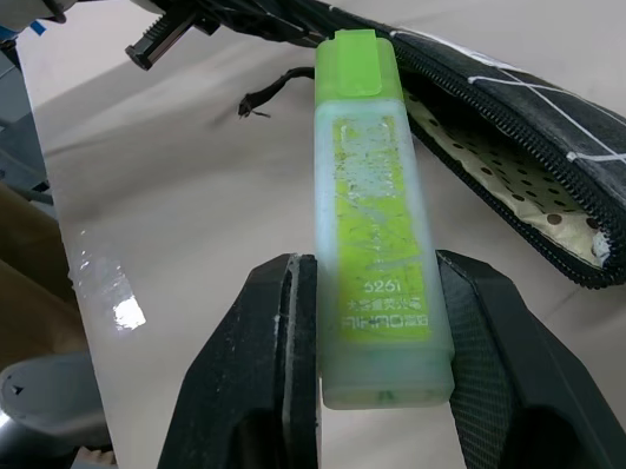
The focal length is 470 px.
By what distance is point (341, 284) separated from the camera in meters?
0.09

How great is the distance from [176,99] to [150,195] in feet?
0.30

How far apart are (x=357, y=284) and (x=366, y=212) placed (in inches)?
0.68

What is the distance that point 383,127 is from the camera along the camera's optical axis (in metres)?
0.11

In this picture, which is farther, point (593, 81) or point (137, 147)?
point (137, 147)

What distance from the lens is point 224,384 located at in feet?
0.20

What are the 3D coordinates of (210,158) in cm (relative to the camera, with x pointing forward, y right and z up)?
(28.5, -6.3, 4.7)

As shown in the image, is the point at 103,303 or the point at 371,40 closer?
the point at 371,40

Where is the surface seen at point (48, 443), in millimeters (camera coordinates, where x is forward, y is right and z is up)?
(355, -197, -156)

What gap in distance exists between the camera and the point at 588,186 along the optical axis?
11.7cm

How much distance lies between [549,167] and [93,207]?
0.865 ft

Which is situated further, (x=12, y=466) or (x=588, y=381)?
(x=12, y=466)

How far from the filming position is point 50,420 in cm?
35.5

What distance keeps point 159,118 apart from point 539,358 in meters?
0.32

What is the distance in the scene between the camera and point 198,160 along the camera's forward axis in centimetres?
28.7

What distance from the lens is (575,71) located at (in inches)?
9.37

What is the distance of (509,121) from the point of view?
133 mm
